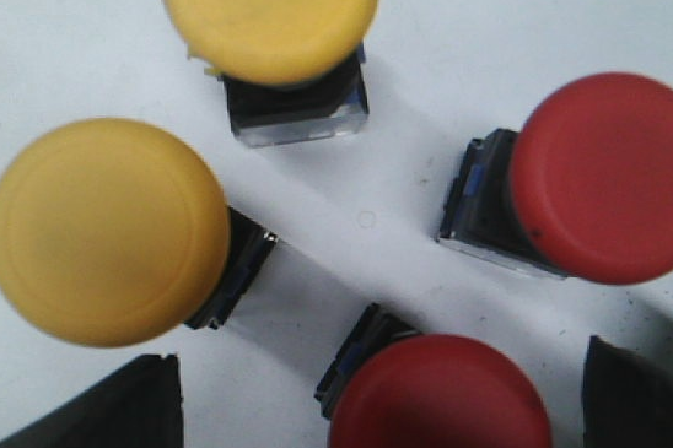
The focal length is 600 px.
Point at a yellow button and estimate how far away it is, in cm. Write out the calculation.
Position in the image: (108, 231)
Endpoints: (108, 119), (108, 345)
Span in pixels = 345 - 119 = 226 px
True span ≈ 3.7 cm
Distance = focal length * true span / span in pixels = 600 * 3.7 / 226 = 9.8 cm
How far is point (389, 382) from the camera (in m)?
0.10
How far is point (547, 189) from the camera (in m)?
0.11
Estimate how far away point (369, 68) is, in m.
0.18
